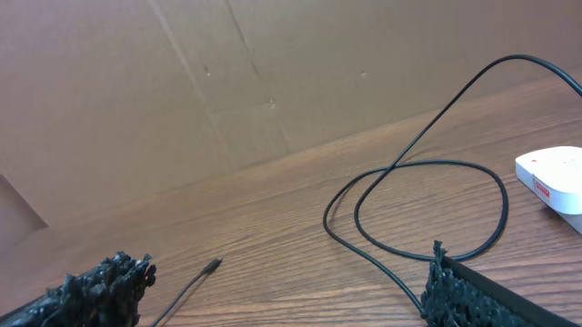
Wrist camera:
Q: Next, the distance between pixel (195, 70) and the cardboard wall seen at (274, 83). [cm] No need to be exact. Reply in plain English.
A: The straight-line distance between pixel (195, 70) and the cardboard wall seen at (274, 83) is 16 centimetres.
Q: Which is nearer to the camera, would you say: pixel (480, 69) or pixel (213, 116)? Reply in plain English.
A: Comparing pixel (480, 69) and pixel (213, 116), the smaller distance from the camera belongs to pixel (480, 69).
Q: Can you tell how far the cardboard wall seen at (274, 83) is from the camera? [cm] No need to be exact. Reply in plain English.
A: The camera depth at the cardboard wall seen at (274, 83) is 60 centimetres.
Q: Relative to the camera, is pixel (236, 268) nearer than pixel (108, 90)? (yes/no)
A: yes
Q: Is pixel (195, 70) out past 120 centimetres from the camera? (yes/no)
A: no
